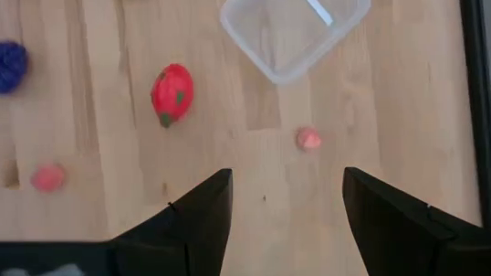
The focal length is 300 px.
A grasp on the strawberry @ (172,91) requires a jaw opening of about 5.8 centimetres.
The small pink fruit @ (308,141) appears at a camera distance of 40.1 centimetres.
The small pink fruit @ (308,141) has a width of 3.3 centimetres.
